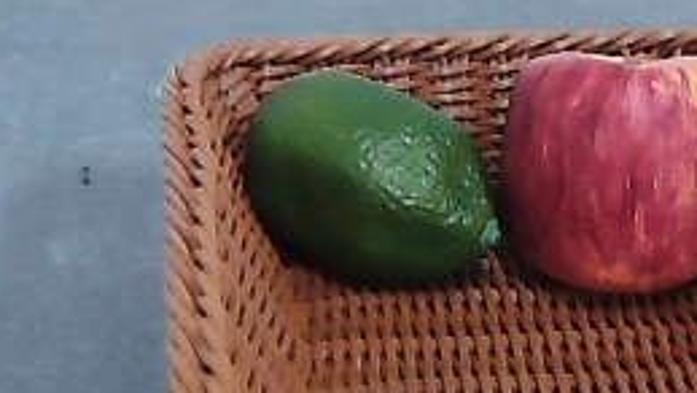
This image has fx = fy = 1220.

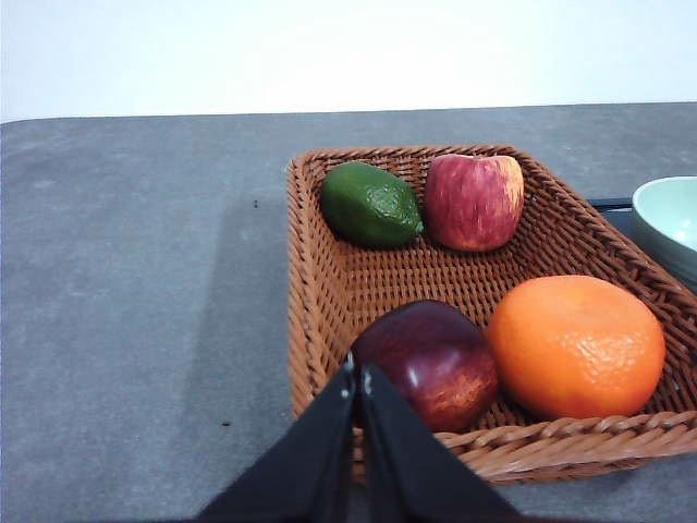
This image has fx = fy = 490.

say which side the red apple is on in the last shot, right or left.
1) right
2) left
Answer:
1)
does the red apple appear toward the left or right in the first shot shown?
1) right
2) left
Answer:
1)
